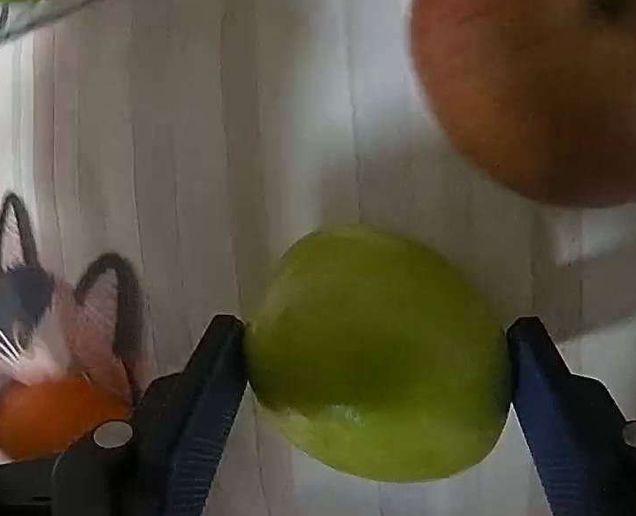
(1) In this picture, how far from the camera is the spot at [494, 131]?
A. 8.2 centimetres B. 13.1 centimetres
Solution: A
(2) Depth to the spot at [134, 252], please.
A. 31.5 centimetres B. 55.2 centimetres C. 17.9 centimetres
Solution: C
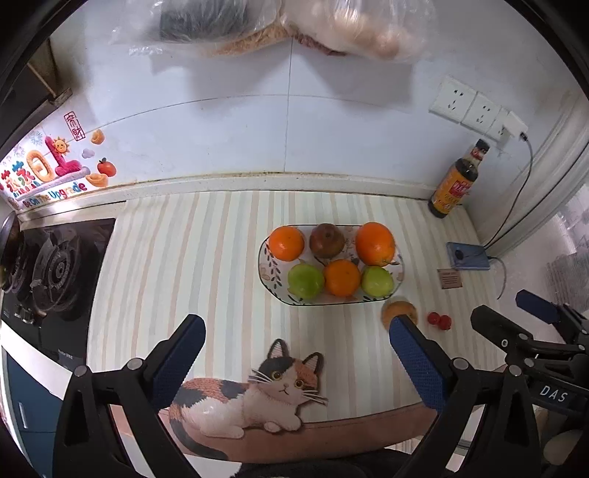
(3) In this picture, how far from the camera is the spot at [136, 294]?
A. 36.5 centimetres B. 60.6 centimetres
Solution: A
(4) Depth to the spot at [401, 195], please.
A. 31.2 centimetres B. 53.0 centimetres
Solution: B
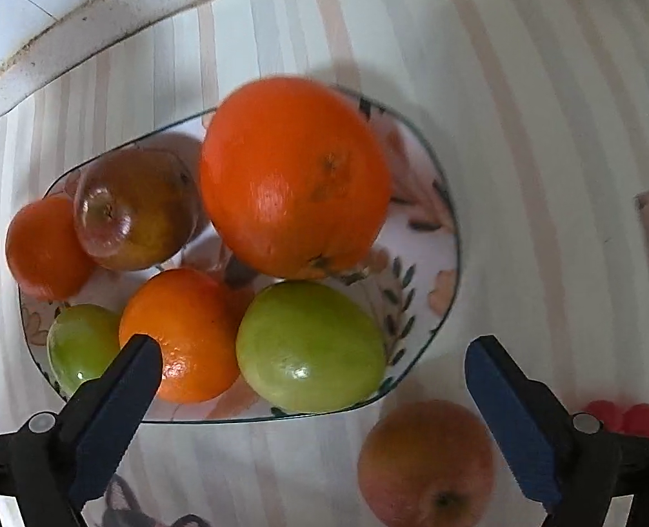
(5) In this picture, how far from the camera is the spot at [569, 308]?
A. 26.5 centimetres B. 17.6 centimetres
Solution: B
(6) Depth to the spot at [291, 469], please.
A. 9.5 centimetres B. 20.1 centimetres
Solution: B
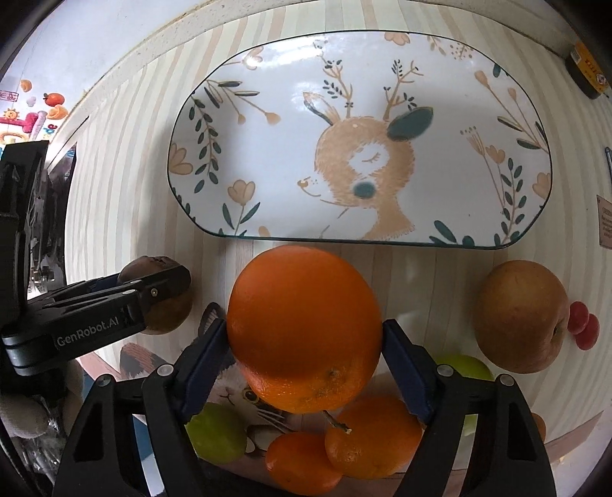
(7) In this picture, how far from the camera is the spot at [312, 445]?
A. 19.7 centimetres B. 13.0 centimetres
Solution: B
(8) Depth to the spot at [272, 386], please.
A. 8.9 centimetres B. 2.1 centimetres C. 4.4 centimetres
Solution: A
